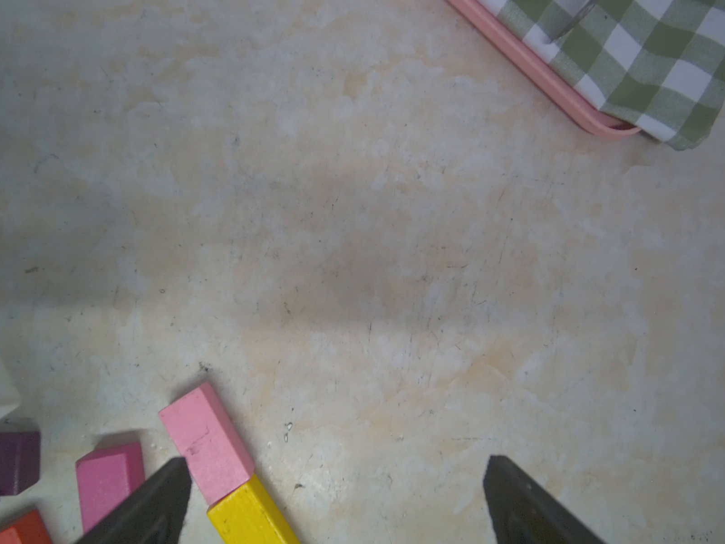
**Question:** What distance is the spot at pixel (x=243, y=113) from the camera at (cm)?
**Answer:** 19.8 cm

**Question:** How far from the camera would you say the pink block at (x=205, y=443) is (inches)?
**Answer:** 6.6 in

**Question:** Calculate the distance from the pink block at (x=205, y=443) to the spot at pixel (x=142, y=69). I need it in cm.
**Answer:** 22.0 cm

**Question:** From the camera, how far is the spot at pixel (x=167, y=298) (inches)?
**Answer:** 7.1 in

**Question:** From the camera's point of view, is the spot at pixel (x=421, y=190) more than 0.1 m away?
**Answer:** yes

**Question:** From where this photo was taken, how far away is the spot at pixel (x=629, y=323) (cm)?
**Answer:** 23.2 cm

